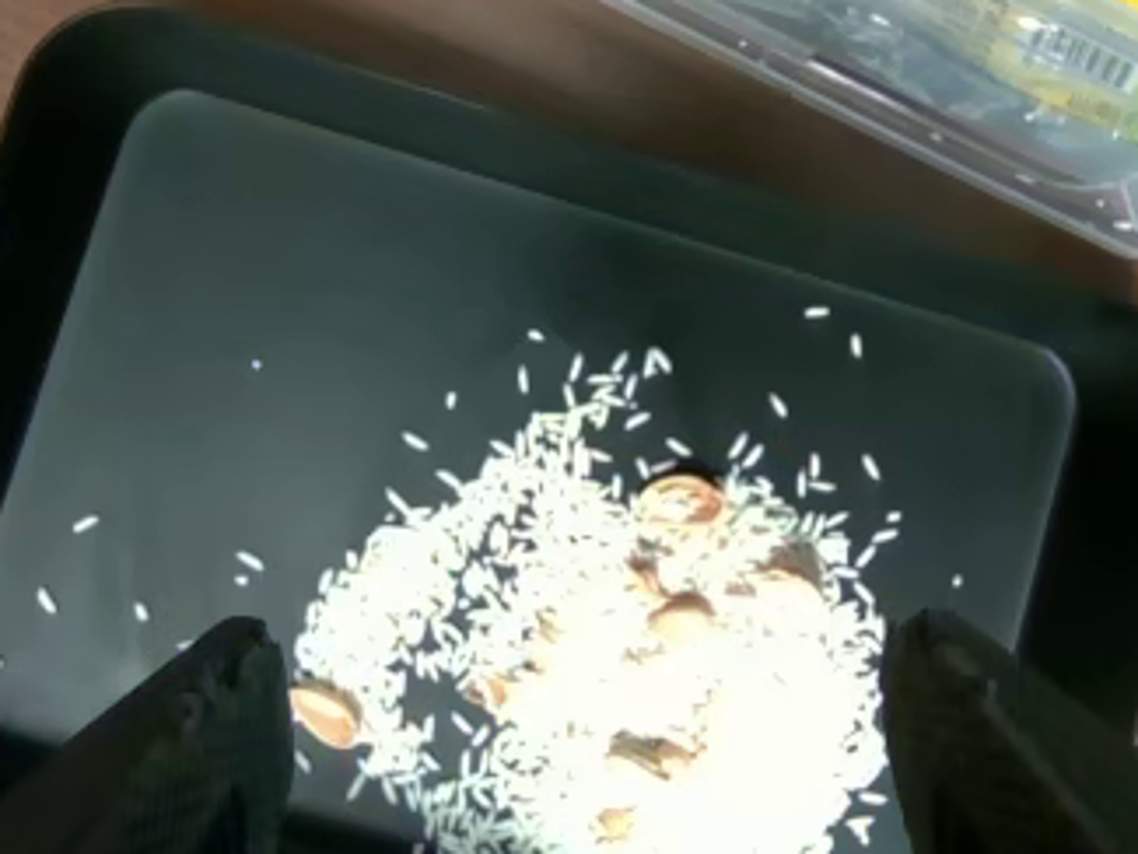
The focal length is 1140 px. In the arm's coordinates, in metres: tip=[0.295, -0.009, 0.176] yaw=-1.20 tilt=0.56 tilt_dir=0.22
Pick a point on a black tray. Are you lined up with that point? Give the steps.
Black tray: at (281, 239)
Spot straight below the gripper: (500, 481)
Gap right in the image ≈ -0.055 m
Gap up in the image ≈ 0.058 m
Image right, in the arm's axes = (cos(yaw), sin(yaw)) = (cos(-1.20), sin(-1.20)) = (0.362, -0.932)
Image up, in the arm's axes = (-sin(yaw), cos(yaw)) = (0.932, 0.362)
Move = gap right × image right + gap up × image up = -0.055 × (0.362, -0.932) + 0.058 × (0.932, 0.362) = (0.034, 0.072) m
New position = tip + move = (0.295, -0.009) + (0.034, 0.072) = (0.329, 0.063) m
Length of the move = √(0.034² + 0.072²) = 0.080 m
Lined up (within 0.02 m)? 0.080 ≥ 0.02, so no
